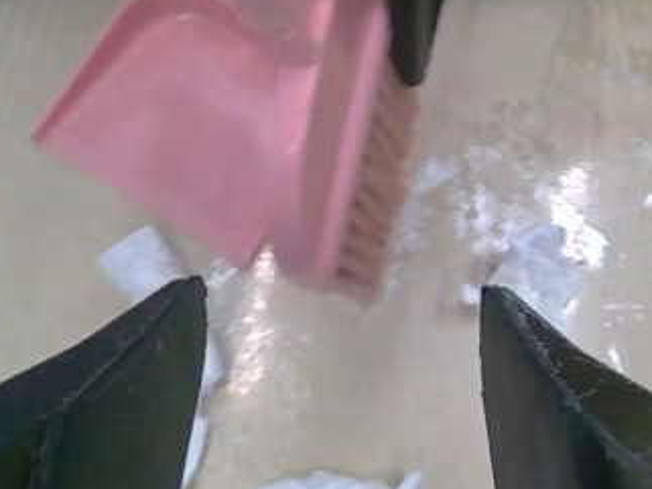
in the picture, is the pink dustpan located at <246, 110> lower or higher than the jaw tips higher
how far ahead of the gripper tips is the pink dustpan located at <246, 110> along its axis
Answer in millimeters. 262mm
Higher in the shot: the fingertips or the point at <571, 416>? the fingertips
